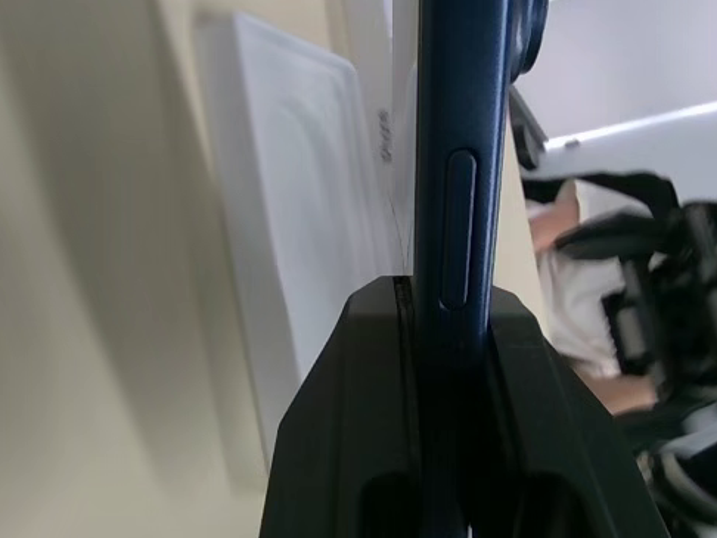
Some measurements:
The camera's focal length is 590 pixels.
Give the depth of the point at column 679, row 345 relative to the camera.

Roughly 22.5 centimeters.

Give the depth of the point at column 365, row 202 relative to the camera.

Roughly 28.6 centimeters.

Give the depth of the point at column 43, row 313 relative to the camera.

Roughly 13.9 centimeters.

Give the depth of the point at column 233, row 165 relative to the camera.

Roughly 20.3 centimeters.

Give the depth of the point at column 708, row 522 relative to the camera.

Roughly 34.1 centimeters.

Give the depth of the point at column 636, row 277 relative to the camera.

Roughly 23.7 centimeters.

